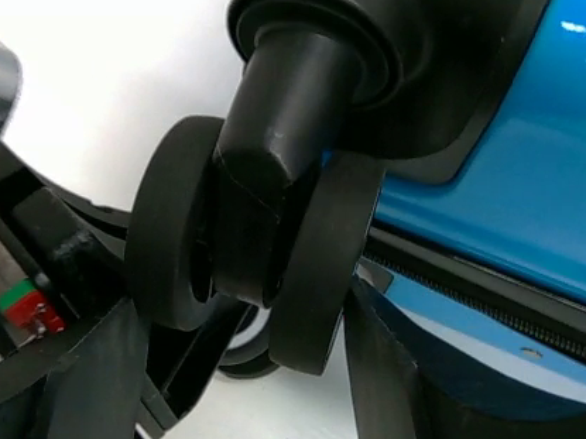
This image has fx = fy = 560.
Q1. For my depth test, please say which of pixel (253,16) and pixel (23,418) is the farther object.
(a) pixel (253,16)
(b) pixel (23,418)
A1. a

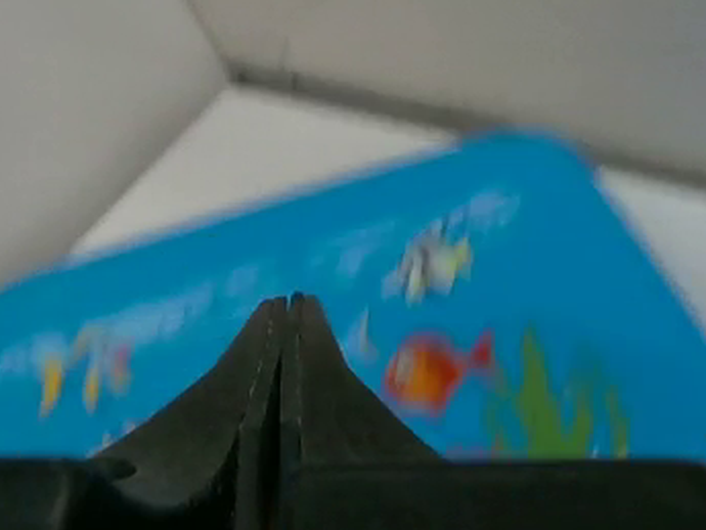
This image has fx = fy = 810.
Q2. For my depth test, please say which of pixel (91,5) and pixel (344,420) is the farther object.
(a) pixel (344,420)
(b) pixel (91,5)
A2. b

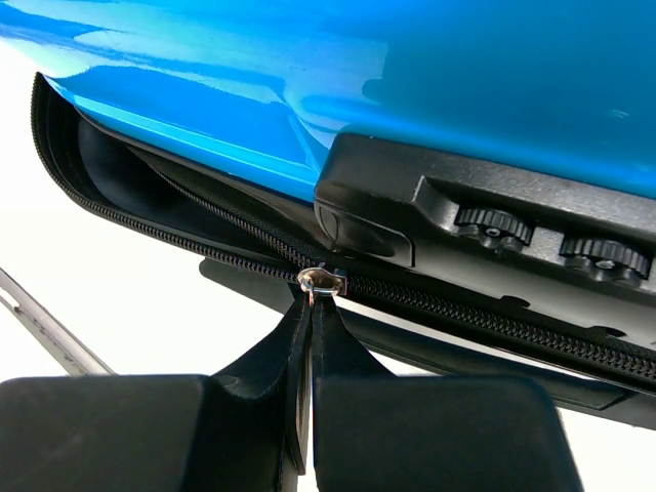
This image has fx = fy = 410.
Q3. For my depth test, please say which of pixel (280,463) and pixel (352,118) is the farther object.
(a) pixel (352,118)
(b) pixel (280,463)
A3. a

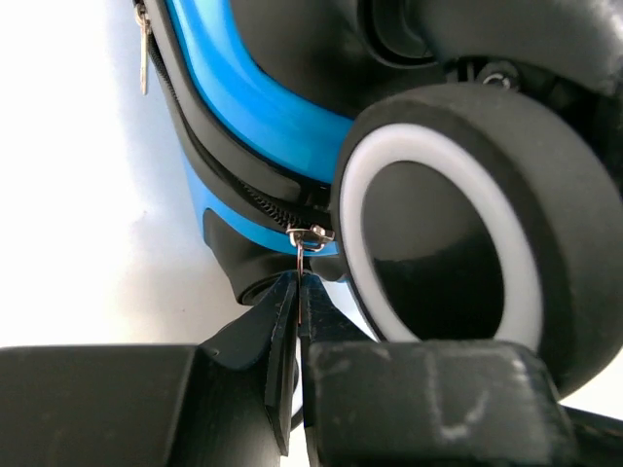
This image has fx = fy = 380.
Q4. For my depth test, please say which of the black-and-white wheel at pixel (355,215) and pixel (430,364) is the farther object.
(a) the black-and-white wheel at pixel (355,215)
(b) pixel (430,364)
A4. a

